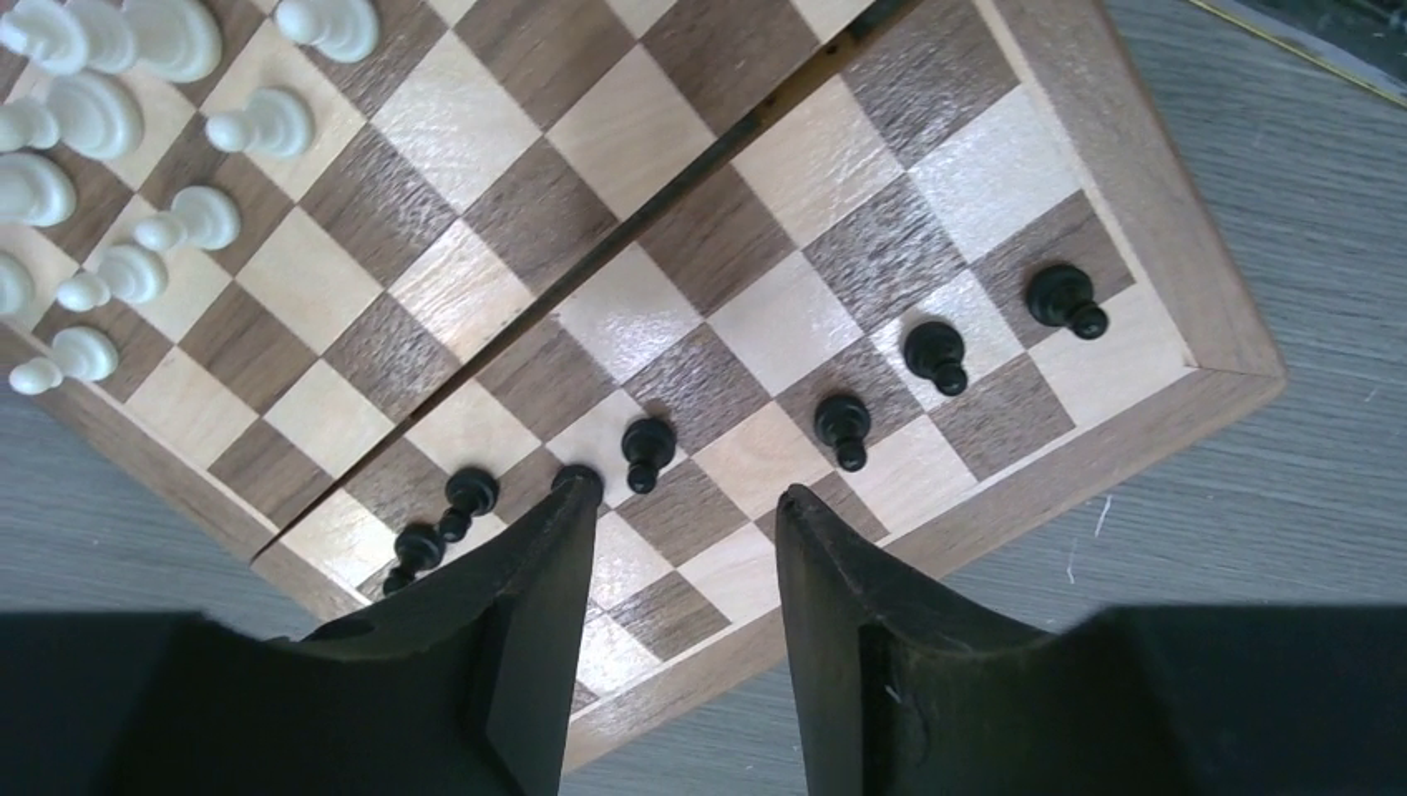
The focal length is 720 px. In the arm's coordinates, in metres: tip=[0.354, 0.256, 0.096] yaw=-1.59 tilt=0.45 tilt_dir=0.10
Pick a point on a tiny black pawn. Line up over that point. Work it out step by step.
Tiny black pawn: at (647, 443)
Going straight down, the gripper lands at: (694, 389)
Gap right in the picture: about -0.013 m
Gap up in the picture: about -0.014 m
Picture right, in the arm's axes = (cos(yaw), sin(yaw)) = (cos(-1.59), sin(-1.59)) = (-0.019, -1.000)
Picture up, in the arm's axes = (-sin(yaw), cos(yaw)) = (1.000, -0.019)
Move = gap right * picture right + gap up * picture up = -0.013 * (-0.019, -1.000) + (-0.014) * (1.000, -0.019) = (-0.014, 0.013) m
Goal = tip + move = (0.354, 0.256) + (-0.014, 0.013) = (0.340, 0.269) m
Length of the move = sqrt((-0.014)^2 + 0.013^2) = 0.019 m
Lined up before the move (within 0.02 m)? 0.019 < 0.02, so yes
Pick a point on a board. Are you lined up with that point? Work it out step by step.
Board: at (969, 161)
Going straight down, the gripper lands at: (694, 389)
Gap right in the picture: about 0.065 m
Gap up in the picture: about 0.061 m
Picture right, in the arm's axes = (cos(yaw), sin(yaw)) = (cos(-1.59), sin(-1.59)) = (-0.019, -1.000)
Picture up, in the arm's axes = (-sin(yaw), cos(yaw)) = (1.000, -0.019)
Move = gap right * picture right + gap up * picture up = 0.065 * (-0.019, -1.000) + 0.061 * (1.000, -0.019) = (0.060, -0.066) m
Goal = tip + move = (0.354, 0.256) + (0.060, -0.066) = (0.414, 0.190) m
Length of the move = sqrt(0.060^2 + (-0.066)^2) = 0.089 m
Lined up (within 0.02 m)? 0.089 >= 0.02, so no
